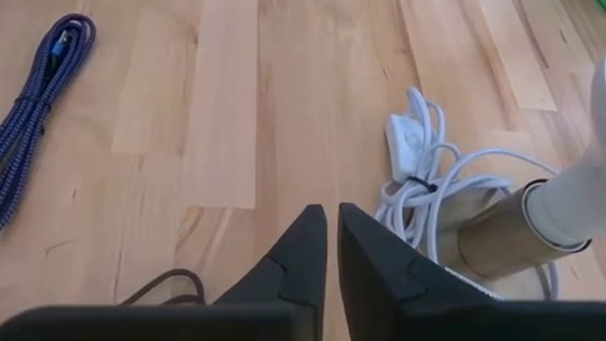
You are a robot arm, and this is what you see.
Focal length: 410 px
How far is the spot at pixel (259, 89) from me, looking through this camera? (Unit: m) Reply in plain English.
It's roughly 0.300 m from the lens.
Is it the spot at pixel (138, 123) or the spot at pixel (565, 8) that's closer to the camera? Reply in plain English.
That would be the spot at pixel (138, 123).
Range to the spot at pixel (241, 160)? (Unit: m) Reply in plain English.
Somewhere near 0.271 m.
